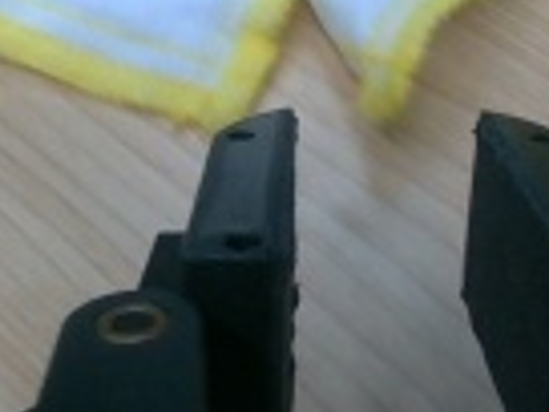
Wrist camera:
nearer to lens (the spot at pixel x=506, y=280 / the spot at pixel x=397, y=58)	the spot at pixel x=506, y=280
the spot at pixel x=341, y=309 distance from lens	14.3 cm
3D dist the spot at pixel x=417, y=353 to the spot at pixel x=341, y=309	1.4 cm
